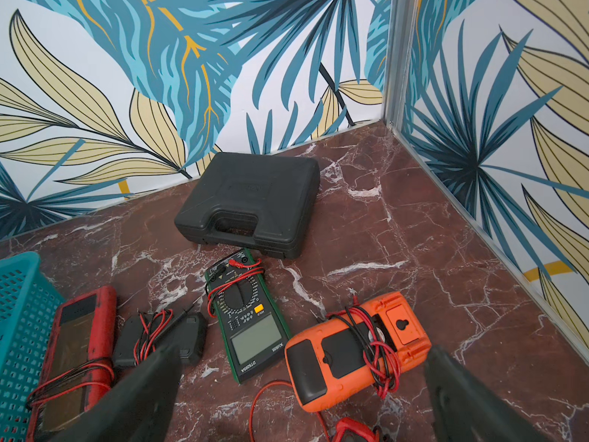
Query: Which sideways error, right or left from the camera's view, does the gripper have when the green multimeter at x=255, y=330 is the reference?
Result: right
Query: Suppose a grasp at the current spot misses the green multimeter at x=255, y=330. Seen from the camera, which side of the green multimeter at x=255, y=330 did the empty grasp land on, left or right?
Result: right
